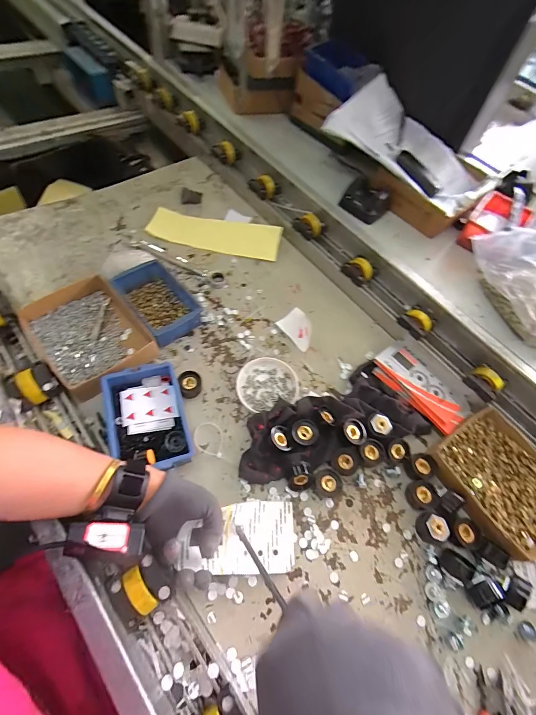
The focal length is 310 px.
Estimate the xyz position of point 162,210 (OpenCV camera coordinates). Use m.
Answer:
(-0.227, -0.314, 0.671)

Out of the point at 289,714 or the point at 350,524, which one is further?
the point at 350,524

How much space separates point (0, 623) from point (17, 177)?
2.919ft

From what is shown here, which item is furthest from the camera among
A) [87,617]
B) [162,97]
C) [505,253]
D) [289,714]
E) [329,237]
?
[162,97]

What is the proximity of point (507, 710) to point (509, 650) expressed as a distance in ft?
0.184

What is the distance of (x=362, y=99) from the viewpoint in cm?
65.2

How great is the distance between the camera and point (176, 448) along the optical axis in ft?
1.363

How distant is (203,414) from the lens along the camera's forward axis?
0.484 metres

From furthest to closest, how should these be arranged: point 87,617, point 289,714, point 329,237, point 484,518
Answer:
point 329,237 > point 484,518 > point 87,617 > point 289,714

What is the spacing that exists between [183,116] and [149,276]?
0.473 metres

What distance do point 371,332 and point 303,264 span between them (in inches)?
7.68

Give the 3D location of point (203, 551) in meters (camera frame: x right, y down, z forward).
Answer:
(-0.071, 0.214, 0.346)

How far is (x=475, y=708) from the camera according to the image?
1.149 feet

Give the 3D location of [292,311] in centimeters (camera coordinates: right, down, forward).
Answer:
(4.7, -8.6, 59.2)

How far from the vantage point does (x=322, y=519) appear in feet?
1.414

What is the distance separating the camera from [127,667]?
27.8 centimetres

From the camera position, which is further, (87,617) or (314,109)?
(314,109)

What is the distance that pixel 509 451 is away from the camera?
0.476 metres

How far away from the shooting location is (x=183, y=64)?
0.786 metres

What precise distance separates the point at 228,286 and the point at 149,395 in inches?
10.60

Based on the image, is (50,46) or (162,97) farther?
(50,46)

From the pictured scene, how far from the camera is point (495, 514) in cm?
43.3

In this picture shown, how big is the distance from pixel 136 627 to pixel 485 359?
1.965 feet
